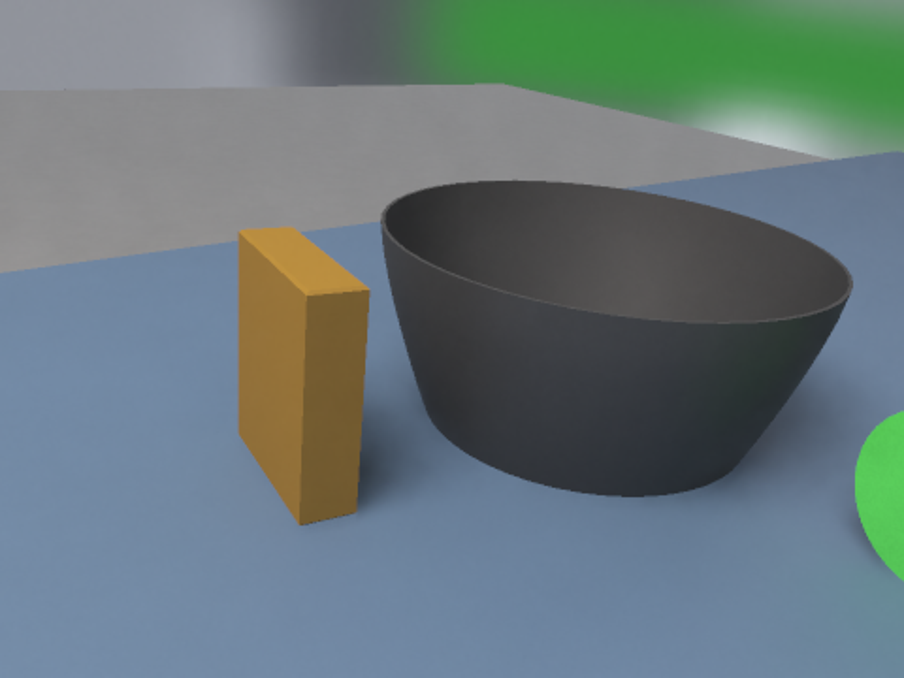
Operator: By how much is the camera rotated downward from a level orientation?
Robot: 23°
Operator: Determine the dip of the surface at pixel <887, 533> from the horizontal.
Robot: 90°
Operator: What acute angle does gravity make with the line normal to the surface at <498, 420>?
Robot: 71°
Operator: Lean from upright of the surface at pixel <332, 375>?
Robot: 0°
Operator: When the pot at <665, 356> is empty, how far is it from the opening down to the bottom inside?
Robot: 54 mm
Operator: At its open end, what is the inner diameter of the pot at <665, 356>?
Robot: 132 mm
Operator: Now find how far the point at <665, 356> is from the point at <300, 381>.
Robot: 83 mm
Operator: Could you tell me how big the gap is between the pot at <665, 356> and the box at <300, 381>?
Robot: 23 mm
